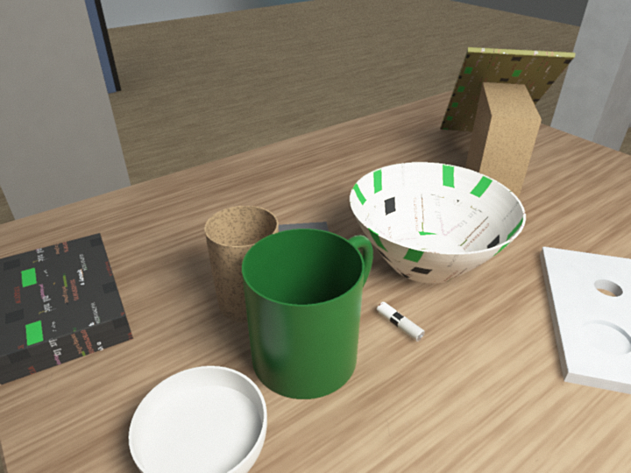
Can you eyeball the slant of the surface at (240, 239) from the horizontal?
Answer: Around 89°.
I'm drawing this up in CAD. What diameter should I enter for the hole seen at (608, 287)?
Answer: Around 0.023 meters.
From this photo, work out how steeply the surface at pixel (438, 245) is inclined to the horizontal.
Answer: Around 0°.
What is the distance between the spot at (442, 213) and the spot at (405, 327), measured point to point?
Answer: Around 0.157 meters.
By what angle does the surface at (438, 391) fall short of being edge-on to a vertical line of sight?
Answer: Around 90°.
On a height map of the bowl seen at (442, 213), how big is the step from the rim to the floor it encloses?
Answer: Around 0.060 meters.
